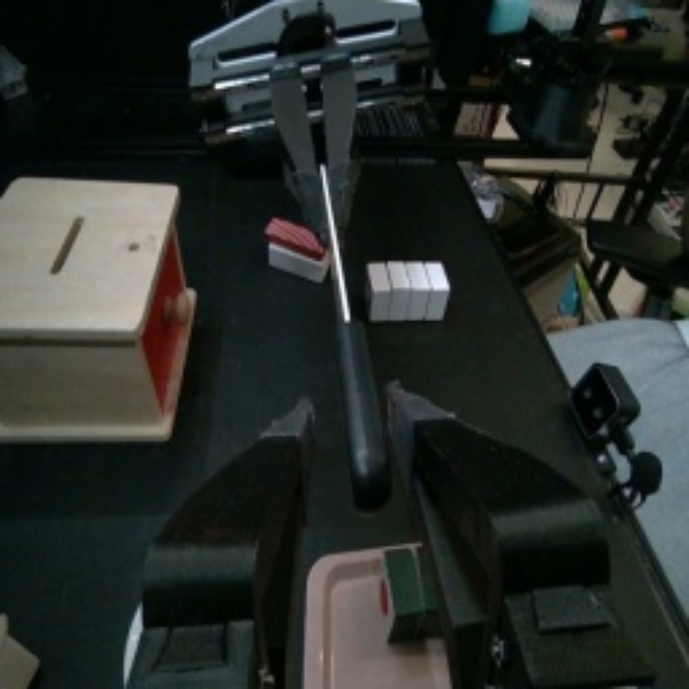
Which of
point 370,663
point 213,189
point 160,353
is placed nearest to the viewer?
point 370,663

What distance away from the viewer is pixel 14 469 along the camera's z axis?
352 mm

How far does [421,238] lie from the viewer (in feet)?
1.948

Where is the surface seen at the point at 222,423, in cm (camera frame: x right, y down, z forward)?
(-11.6, 5.4, 39.5)

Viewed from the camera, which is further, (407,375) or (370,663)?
(407,375)

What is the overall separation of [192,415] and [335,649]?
0.662 feet

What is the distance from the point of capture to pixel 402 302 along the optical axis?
479mm

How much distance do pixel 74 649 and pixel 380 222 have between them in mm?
491

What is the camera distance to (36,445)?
1.197 feet

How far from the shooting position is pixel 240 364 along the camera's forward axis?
43.5 cm

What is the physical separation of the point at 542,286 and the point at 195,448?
32.62 inches

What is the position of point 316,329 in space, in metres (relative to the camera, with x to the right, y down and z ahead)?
(-0.033, -0.015, 0.472)

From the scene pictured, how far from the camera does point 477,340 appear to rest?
0.494 m

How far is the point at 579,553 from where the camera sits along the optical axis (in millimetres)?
72

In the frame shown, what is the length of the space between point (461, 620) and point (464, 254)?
0.522 meters

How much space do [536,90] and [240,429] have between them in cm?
71.6

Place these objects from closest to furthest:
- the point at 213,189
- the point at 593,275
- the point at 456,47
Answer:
the point at 213,189, the point at 456,47, the point at 593,275

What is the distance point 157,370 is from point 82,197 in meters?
0.140

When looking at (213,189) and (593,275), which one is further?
(593,275)

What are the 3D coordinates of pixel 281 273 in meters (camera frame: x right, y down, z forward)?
(-0.079, -0.068, 0.517)

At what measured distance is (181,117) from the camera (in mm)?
708

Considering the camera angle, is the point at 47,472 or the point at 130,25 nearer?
the point at 47,472

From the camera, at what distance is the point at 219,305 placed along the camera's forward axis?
1.568 feet
